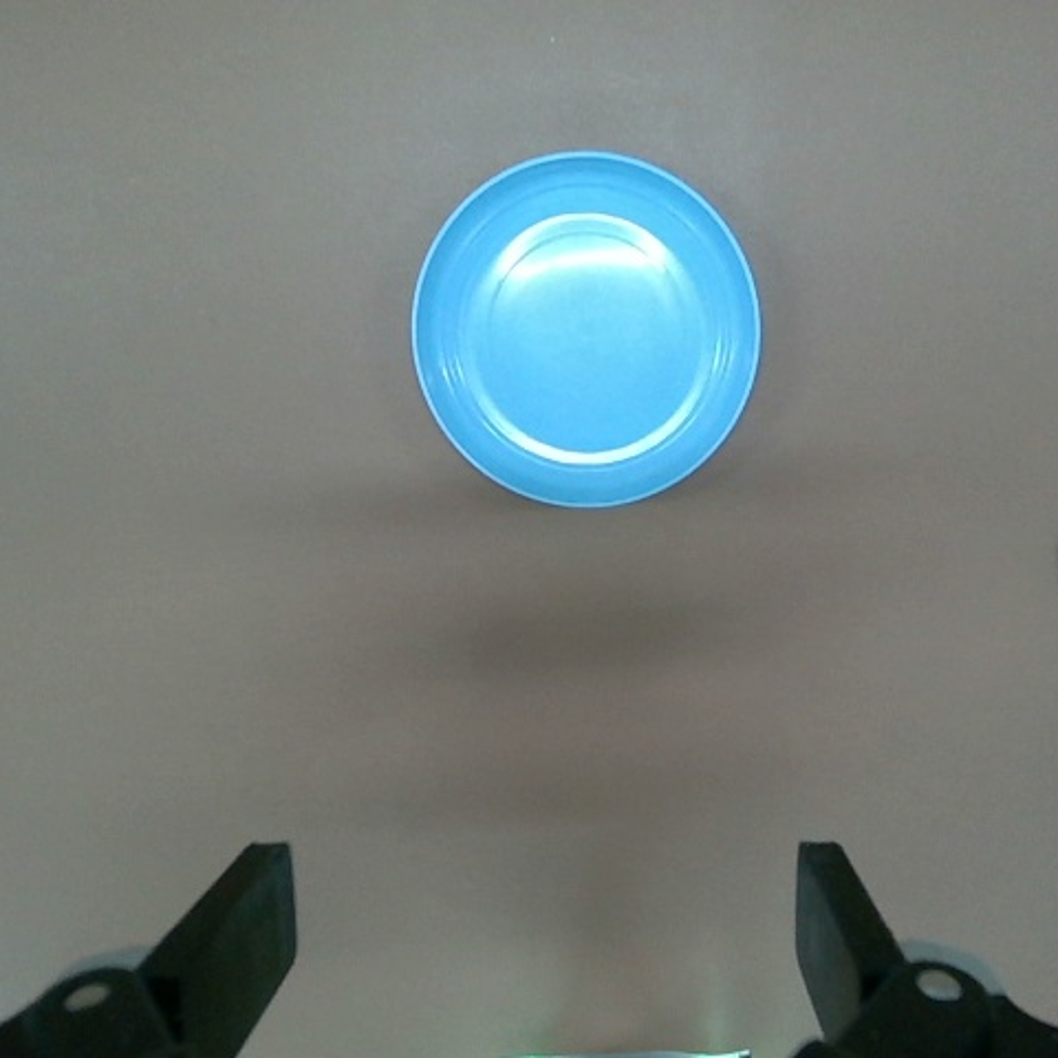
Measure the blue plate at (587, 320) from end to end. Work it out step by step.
Real size ≈ 19.7 cm
Edges: (586, 153), (586, 505)
Apparent size = 505 - 153 = 352 px
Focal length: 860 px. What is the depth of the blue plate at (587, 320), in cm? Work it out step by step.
Depth = focal length * real size / apparent size = 860 * 19.7 / 352 = 48.1 cm
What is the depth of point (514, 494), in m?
0.53
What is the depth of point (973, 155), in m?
0.48
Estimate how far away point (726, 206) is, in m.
0.49
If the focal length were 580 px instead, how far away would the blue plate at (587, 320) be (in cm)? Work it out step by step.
Depth = focal length * real size / apparent size = 580 * 19.7 / 352 = 32.5 cm
